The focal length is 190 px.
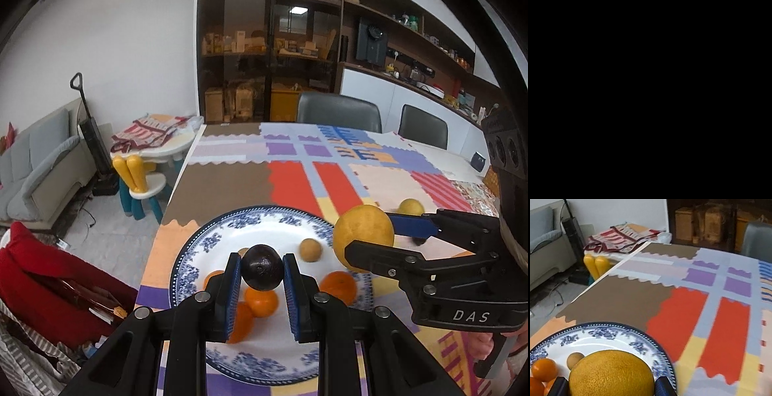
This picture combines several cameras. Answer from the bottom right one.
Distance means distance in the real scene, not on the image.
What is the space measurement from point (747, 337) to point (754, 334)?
0.65 inches

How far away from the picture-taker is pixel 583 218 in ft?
5.817

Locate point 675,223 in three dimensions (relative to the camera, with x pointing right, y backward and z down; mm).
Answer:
(175, -1212, -491)

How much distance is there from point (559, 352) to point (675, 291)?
23.5 cm

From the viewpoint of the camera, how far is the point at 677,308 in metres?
0.324

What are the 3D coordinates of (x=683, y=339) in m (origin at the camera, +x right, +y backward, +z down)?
(0.046, -0.265, 0.058)

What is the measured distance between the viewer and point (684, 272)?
0.433 m

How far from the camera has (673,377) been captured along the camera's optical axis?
0.201 metres

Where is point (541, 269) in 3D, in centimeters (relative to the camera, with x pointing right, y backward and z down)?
(-103.9, -163.6, -30.7)

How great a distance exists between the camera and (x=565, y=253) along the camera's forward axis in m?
1.880

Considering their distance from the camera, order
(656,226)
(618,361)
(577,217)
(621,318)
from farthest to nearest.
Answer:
1. (577,217)
2. (656,226)
3. (621,318)
4. (618,361)

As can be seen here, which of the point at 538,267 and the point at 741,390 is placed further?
the point at 538,267

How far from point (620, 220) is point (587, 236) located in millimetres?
450

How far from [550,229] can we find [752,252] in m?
1.928

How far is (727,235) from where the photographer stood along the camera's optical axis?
3.727 feet

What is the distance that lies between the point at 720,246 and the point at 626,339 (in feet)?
3.703

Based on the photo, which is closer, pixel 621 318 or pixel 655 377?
pixel 655 377

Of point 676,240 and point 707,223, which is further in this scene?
point 676,240

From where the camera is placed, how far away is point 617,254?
1.189 m

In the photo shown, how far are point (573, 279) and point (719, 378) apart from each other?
1.939 meters

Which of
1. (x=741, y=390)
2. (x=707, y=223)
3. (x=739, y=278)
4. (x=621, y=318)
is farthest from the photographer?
(x=707, y=223)

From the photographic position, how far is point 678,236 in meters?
1.265

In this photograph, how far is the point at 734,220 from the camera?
986mm
